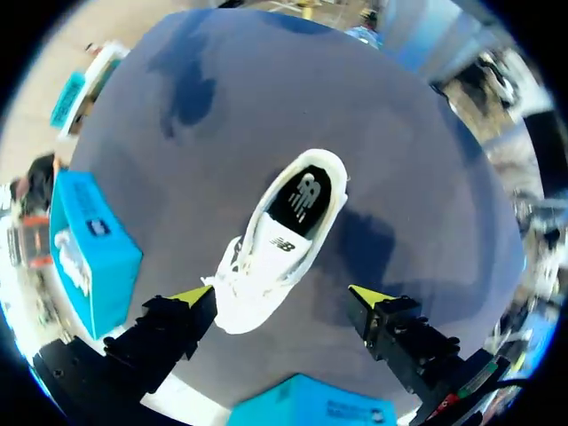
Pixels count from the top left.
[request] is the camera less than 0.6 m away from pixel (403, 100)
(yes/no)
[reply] yes
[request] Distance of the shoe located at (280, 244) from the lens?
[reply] 0.18 m
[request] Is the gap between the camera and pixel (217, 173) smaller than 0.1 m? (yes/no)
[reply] no
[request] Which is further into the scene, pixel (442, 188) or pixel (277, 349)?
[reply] pixel (277, 349)
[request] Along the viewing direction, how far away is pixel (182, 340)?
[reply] 0.06 m
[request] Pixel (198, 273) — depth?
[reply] 0.30 m
